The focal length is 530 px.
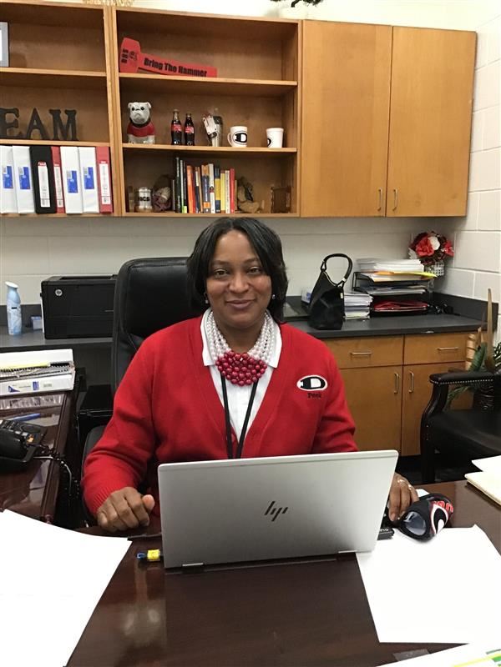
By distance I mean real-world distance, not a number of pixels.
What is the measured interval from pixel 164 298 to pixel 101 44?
1.89m

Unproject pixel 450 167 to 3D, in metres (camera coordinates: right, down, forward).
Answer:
(1.14, -0.95, 3.05)

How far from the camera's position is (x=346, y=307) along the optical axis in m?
3.04

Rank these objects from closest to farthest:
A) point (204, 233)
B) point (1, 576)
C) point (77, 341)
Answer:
point (1, 576) < point (204, 233) < point (77, 341)

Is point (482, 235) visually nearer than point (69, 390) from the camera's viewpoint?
No

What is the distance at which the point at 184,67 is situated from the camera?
280 centimetres

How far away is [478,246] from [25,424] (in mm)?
2657

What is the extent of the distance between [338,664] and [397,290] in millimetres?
2656

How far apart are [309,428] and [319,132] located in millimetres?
2037

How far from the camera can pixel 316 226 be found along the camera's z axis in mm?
3301

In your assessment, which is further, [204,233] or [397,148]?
[397,148]

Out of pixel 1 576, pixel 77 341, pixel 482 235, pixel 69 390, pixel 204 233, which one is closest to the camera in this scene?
pixel 1 576

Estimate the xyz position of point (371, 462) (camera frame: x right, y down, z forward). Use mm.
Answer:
(187, 199, 822)

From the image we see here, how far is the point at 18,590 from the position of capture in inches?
32.1

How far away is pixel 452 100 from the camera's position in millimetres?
2990

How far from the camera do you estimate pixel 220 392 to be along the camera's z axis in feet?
4.24

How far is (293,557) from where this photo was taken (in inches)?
36.0

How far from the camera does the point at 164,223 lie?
3.11m

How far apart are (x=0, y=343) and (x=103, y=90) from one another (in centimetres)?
144

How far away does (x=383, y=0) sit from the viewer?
3.11m

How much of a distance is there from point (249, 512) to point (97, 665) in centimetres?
29

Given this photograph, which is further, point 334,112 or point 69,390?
point 334,112

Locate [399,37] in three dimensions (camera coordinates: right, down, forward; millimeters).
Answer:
(803, -1594, 2871)
